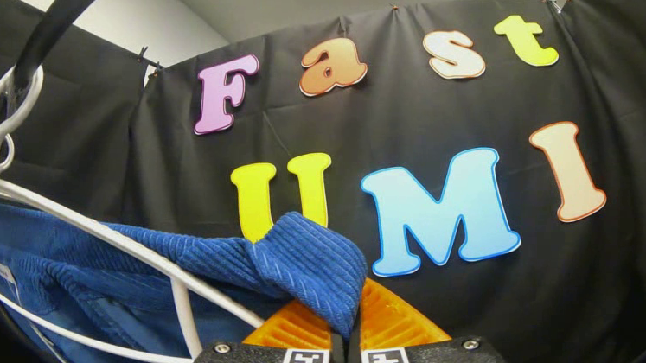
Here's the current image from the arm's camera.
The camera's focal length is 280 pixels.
sensor-to-blue garment located at (299, 262) distance: 5.0 in
sensor-to-spot at pixel (244, 212) distance: 29.5 in
sensor-to-spot at pixel (278, 204) distance: 28.4 in
sensor-to-spot at pixel (295, 22) distance: 93.5 in
sensor-to-spot at pixel (528, 156) distance: 20.8 in
sensor-to-spot at pixel (382, 160) distance: 26.1 in
measured distance the spot at pixel (382, 160) to the spot at pixel (244, 212): 16.0 in
